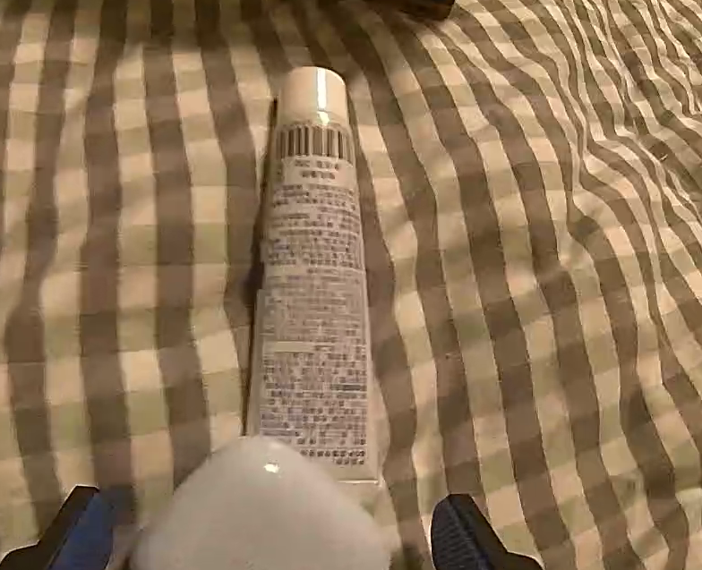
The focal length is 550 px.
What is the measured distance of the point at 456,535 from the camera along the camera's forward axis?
0.308ft

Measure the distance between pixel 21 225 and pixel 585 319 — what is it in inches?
5.89

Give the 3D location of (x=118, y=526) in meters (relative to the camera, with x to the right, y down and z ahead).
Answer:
(-0.048, 0.050, 0.100)

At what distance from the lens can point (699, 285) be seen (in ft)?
0.49

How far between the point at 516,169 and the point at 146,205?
104mm

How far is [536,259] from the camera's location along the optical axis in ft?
0.47

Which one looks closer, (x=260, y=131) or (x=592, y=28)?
(x=260, y=131)

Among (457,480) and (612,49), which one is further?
(612,49)

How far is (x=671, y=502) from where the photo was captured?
0.12 meters

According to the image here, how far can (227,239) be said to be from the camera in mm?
132

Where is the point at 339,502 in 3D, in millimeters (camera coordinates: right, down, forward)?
(-1, 41, 99)

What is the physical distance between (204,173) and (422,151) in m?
0.06

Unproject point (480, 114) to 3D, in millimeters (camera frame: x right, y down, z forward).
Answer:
(41, -54, 165)

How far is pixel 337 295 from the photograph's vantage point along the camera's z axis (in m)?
0.13

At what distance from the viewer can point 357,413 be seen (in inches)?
4.65

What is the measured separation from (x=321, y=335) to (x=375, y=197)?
0.05 metres

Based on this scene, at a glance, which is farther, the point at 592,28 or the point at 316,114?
the point at 592,28

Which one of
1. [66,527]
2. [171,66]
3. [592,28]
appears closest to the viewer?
[66,527]

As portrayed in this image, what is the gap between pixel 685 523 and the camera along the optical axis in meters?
0.12

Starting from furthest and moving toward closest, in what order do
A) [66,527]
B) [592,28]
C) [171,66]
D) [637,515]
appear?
[592,28]
[171,66]
[637,515]
[66,527]

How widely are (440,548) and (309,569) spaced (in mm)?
27

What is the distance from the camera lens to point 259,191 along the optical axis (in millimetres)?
139

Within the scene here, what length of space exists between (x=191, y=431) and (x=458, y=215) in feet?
0.29
